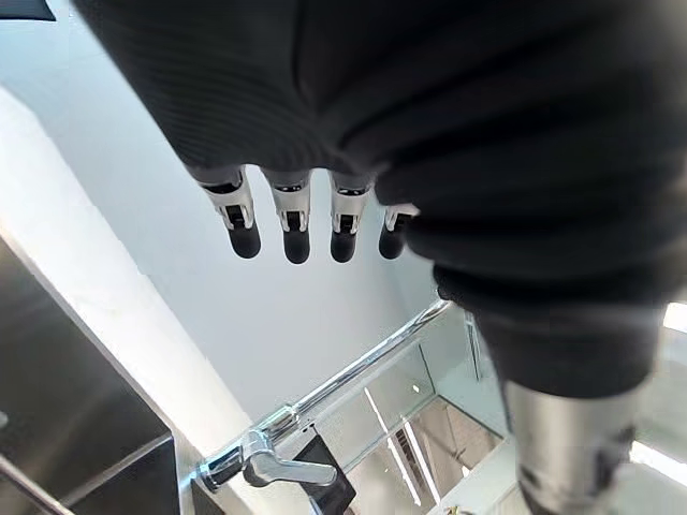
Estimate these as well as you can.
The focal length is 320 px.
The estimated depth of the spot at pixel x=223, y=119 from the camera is 8.4 centimetres.
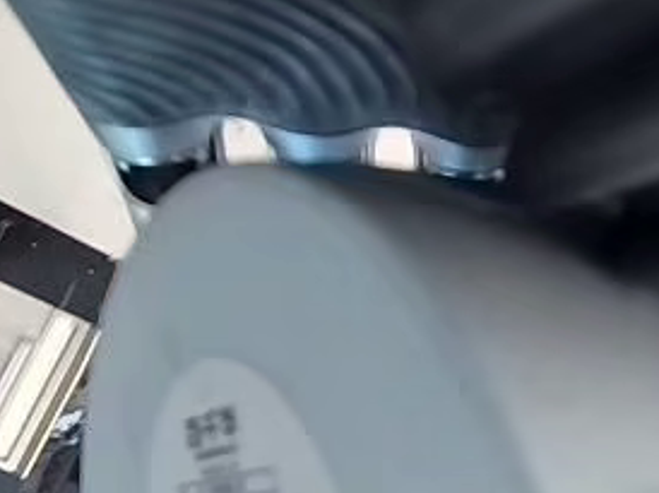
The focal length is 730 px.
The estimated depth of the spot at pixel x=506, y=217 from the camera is 6.6 centimetres.
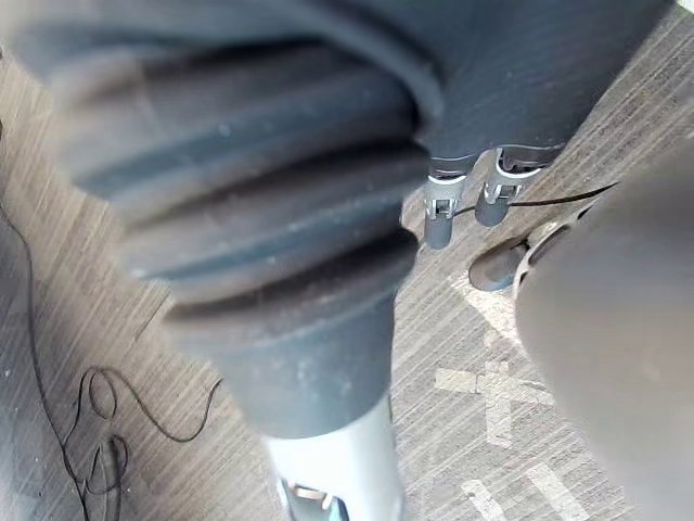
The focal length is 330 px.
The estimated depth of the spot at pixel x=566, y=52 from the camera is 7.2 centimetres.
